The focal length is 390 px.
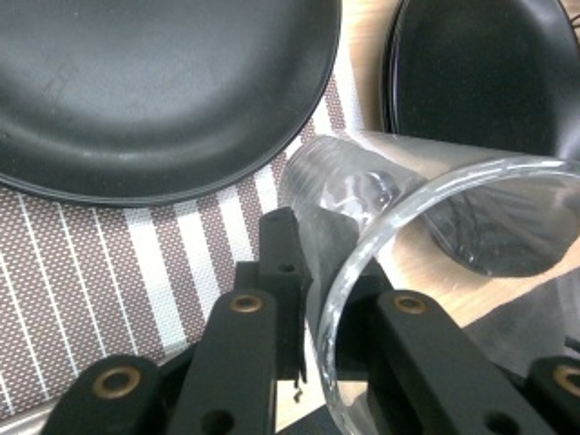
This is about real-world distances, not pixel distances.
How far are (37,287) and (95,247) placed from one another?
0.090 ft

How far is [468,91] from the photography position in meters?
0.278

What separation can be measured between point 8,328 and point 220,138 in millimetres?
119

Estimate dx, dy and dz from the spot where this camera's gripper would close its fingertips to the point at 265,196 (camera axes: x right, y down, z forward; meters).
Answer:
(-0.016, -0.019, 0.097)

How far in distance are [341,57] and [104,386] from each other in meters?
0.226

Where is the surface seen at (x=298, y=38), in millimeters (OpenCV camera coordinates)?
(4, -91, 201)

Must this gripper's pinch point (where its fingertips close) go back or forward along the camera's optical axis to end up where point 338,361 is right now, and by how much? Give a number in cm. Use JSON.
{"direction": "back", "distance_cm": 3.0}

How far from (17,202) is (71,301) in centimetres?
4.7

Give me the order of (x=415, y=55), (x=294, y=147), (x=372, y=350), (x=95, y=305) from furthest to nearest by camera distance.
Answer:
(x=415, y=55), (x=294, y=147), (x=95, y=305), (x=372, y=350)

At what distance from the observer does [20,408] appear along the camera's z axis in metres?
0.152

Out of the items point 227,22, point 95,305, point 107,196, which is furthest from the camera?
point 227,22

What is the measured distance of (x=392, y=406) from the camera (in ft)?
0.237

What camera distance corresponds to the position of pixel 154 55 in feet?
0.567

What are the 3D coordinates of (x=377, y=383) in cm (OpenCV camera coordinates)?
(1.7, 3.2, 7.8)

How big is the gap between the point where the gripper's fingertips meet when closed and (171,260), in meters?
0.093

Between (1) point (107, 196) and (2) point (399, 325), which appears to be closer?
(2) point (399, 325)

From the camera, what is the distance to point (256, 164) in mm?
178

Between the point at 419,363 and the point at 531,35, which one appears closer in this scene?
the point at 419,363

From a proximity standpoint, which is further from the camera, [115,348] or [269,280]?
[115,348]

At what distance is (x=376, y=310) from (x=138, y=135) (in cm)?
13.3

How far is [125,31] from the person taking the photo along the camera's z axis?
167mm

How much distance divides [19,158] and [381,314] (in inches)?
5.37

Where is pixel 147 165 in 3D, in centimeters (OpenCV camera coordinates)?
(-6.0, -2.2, 16.2)

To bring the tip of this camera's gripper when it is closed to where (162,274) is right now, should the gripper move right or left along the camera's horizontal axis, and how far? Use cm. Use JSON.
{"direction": "left", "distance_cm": 6.3}

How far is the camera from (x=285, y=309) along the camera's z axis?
3.31 inches

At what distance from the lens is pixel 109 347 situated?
17.0 cm

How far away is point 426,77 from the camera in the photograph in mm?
252
